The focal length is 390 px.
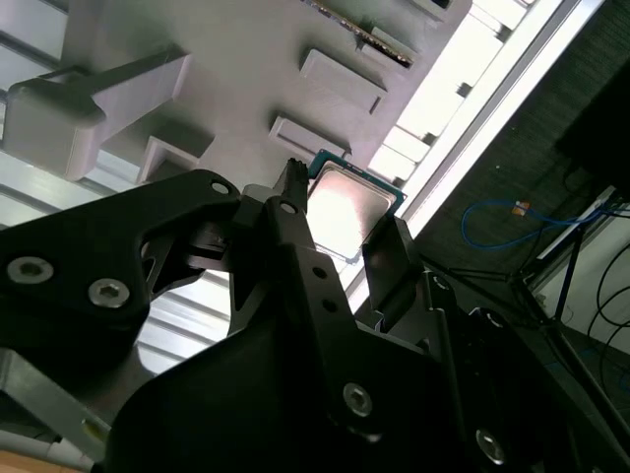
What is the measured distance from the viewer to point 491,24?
0.808 feet

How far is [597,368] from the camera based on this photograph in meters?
1.469

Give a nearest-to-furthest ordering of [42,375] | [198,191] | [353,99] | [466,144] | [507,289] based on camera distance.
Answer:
[42,375]
[198,191]
[353,99]
[466,144]
[507,289]

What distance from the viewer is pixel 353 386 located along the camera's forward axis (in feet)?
0.218

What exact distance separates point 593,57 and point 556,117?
0.538ft

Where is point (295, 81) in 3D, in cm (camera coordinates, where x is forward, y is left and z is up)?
(26.0, 1.2, 10.1)

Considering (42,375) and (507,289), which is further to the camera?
(507,289)

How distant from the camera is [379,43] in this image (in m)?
0.224

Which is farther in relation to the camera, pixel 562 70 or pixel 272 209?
pixel 562 70

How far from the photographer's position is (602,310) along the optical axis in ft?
4.297

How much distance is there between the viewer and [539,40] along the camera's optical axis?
25.1cm

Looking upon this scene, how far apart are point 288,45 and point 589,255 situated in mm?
1290

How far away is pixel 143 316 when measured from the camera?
67mm

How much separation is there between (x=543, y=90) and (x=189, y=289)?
111.8cm

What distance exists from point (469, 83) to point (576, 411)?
0.230 metres

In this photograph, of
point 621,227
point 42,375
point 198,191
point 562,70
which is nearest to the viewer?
point 42,375

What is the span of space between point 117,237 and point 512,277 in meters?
1.375

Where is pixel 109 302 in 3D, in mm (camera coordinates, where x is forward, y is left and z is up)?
(65, 34, -12)

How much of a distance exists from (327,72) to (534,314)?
3.654 feet

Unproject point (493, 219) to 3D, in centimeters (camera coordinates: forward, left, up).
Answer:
(128.3, -59.4, 4.6)

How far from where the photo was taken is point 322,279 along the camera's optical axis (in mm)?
88

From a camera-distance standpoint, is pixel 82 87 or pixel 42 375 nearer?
pixel 42 375

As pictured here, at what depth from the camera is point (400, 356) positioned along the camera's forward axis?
0.085 m
